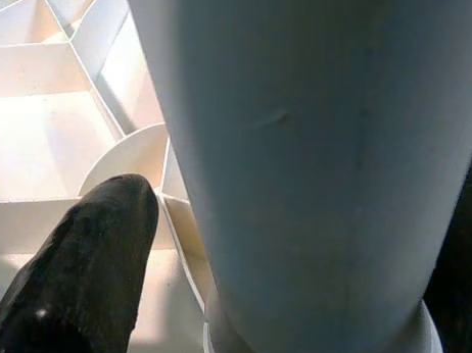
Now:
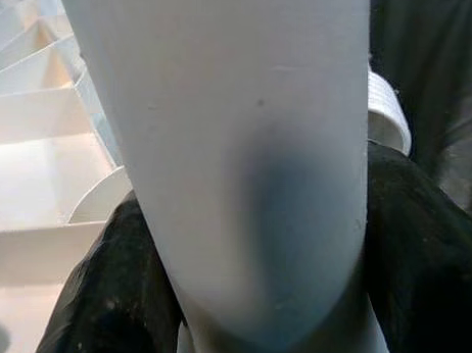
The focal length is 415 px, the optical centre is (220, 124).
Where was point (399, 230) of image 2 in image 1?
on the gripper
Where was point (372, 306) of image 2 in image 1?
on the gripper
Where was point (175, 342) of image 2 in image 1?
on the gripper
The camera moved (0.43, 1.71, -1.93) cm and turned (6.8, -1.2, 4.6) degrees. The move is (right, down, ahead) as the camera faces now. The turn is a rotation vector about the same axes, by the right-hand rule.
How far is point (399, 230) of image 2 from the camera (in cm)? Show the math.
Match in image 1: it moves with the camera, so can't triangulate
Estimated depth ≈ 6.0 cm
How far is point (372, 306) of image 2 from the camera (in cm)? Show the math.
Match in image 1: it moves with the camera, so can't triangulate
Estimated depth ≈ 6.7 cm
